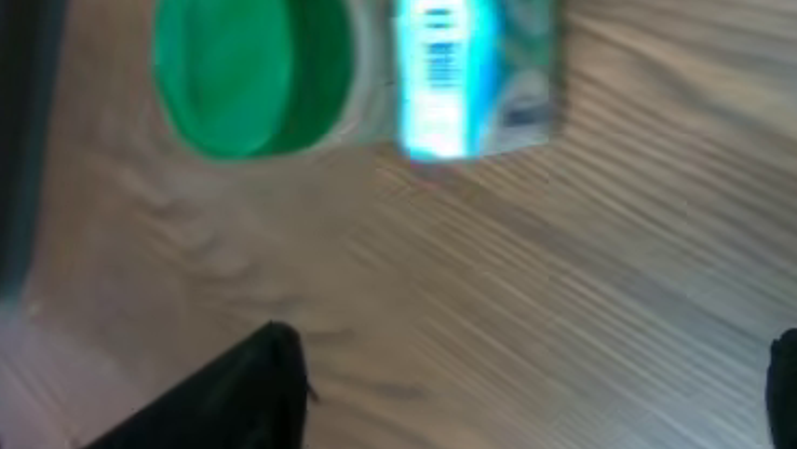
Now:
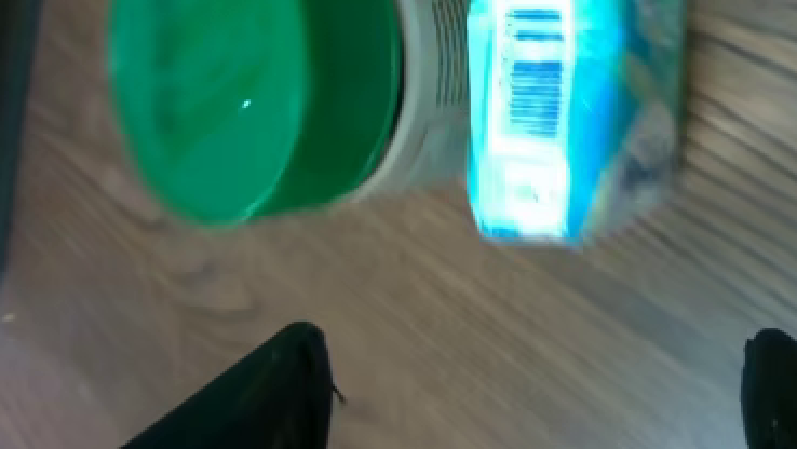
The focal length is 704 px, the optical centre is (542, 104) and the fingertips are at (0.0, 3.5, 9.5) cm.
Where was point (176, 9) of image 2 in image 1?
[199, 19]
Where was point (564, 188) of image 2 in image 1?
[460, 121]
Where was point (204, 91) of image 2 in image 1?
[221, 73]
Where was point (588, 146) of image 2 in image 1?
[475, 93]
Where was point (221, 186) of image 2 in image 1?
[235, 135]
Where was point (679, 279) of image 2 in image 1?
[560, 199]
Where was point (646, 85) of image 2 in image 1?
[519, 56]
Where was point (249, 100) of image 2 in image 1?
[253, 76]
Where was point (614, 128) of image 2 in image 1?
[493, 82]
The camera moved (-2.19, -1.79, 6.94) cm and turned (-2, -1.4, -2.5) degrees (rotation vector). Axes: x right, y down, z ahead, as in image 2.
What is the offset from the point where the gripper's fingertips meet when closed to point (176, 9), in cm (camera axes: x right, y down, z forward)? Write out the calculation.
Same point in image 1: (199, 19)
Lens distortion: small
Corrected for the turn = (199, 19) rotated by (2, 1.4, 2.5) degrees = (223, -19)
Parallax in x = 223 - 176 = 47 px
Pixels from centre = 223 - 542 = -319 px
Depth = (focal length * move right - pixels from centre * move ahead) / parallax = (704 * (-2.19) - (-319) * 6.94) / 47 = (-1541.76 - (-2213.86)) / 47 = 672.1 / 47 = 14.3 cm
Right of the camera = (x - centre x) * depth / focal length = (176 - 542) * 14.3 / 704 = -7.4 cm
Down from the camera = (y - centre y) * depth / focal length = (9 - 104) * 14.3 / 704 = -1.9 cm
Offset = (right, down, depth) - fingertips = (-7.4, -1.9, 14.3) - (0.0, 3.5, 9.5) = (-7.4, -5.4, 4.8) cm
Would the fingertips close on that exact spot? no
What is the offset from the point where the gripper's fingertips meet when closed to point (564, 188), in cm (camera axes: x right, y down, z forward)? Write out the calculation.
Same point in image 1: (460, 121)
Lens distortion: small
Corrected for the turn = (460, 121) rotated by (2, 1.4, 2.5) degrees = (477, 93)
Parallax in y = 93 - 188 = -95 px
Pixels from centre = 93 - 104 = -11 px
Depth = (focal length * move down - pixels from centre * move ahead) / parallax = (704 * (-1.79) - (-11) * 6.94) / (-95) = (-1260.16 - (-76.34)) / (-95) = -1183.82 / (-95) = 12.5 cm
Right of the camera = (x - centre x) * depth / focal length = (564 - 542) * 12.5 / 704 = 0.4 cm
Down from the camera = (y - centre y) * depth / focal length = (188 - 104) * 12.5 / 704 = 1.5 cm
Offset = (right, down, depth) - fingertips = (0.4, 1.5, 12.5) - (0.0, 3.5, 9.5) = (0.4, -2.0, 3.0) cm
Would the fingertips close on that exact spot? no
